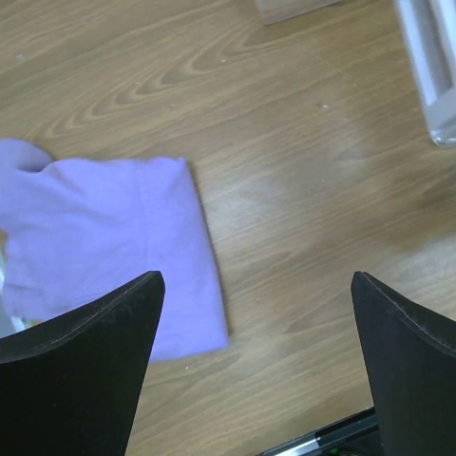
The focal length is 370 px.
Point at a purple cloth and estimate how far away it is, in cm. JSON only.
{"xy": [86, 223], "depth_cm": 33.9}
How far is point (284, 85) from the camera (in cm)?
37.7
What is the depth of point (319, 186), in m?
0.376
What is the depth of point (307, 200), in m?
0.376
